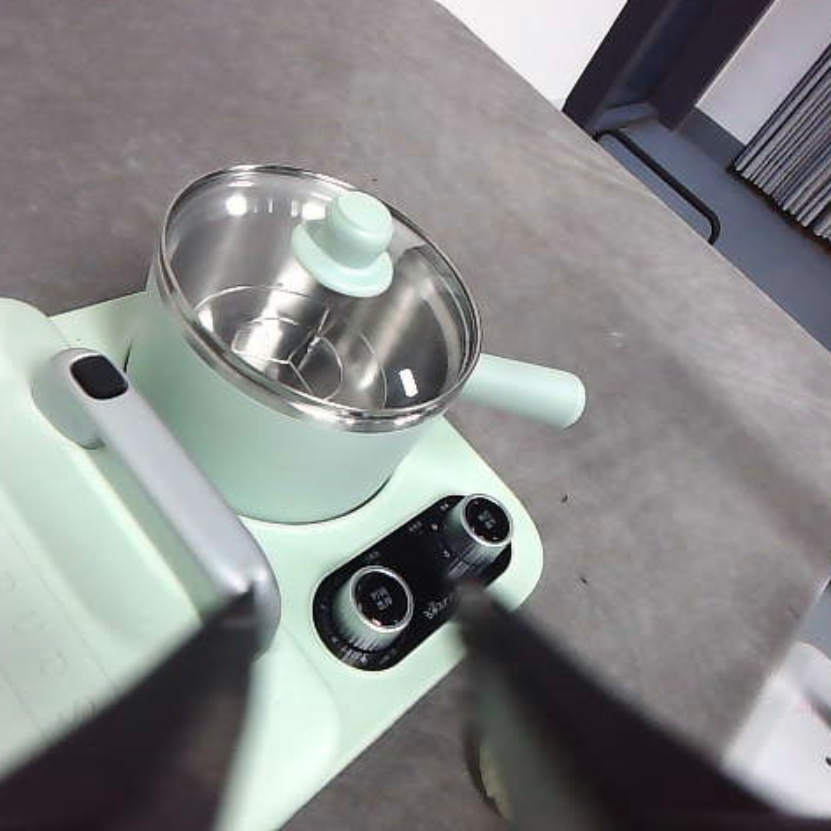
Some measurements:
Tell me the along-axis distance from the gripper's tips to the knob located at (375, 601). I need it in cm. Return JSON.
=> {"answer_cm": 19.8}
